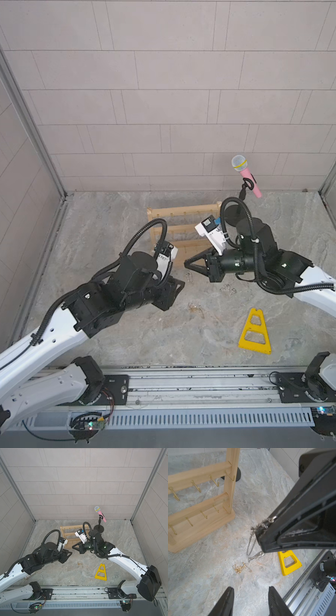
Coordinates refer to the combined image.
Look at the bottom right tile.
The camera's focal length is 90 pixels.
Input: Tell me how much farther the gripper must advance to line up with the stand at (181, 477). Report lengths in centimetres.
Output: 13.9
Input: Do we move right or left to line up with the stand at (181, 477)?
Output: left
